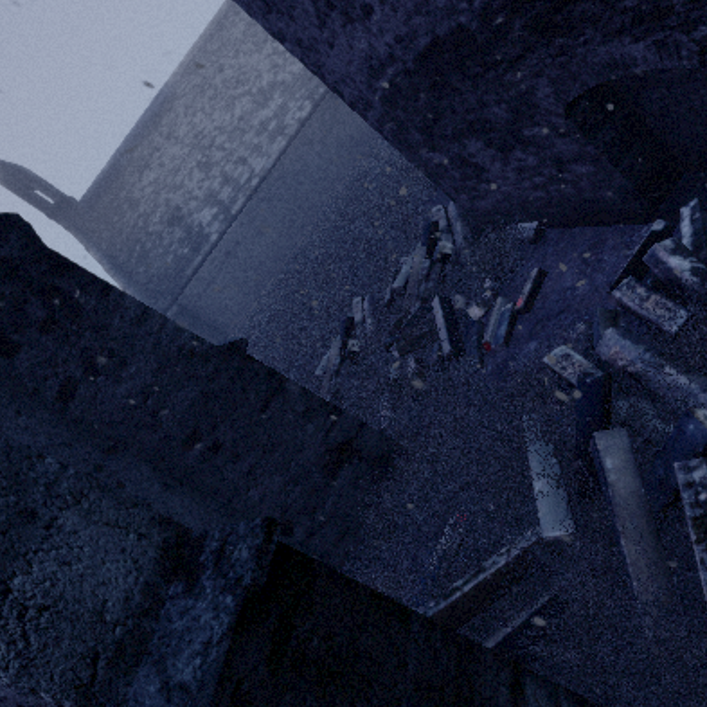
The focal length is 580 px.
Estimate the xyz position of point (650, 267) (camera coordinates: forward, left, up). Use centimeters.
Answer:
(403, -214, 62)

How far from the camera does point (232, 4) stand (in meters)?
29.6

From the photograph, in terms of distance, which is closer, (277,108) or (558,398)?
(558,398)

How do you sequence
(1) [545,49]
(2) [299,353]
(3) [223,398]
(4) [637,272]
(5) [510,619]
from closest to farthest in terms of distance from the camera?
(5) [510,619] < (1) [545,49] < (4) [637,272] < (3) [223,398] < (2) [299,353]

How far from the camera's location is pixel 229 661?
157cm

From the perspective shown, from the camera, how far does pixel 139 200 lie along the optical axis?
28342 millimetres

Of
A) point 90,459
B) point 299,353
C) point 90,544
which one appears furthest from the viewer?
point 299,353

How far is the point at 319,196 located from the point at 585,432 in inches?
954

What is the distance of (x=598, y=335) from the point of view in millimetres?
4207

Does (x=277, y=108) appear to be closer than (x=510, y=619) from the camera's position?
No

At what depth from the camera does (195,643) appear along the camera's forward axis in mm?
1624

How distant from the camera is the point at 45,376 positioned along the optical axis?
4.45 meters

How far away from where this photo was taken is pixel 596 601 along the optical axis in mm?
2822

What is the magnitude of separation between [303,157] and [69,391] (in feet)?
75.6

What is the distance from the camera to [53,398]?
446 cm

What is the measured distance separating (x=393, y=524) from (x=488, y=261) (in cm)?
334

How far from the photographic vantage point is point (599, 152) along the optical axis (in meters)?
4.54

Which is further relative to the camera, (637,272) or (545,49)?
(637,272)

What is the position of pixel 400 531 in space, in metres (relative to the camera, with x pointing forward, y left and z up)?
(5.06, -0.43, -1.59)

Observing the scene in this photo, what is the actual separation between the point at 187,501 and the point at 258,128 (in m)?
24.6

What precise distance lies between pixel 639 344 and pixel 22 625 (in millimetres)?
3417

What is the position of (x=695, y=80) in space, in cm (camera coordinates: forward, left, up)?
(379, -232, 185)

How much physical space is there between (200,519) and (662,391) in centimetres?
334
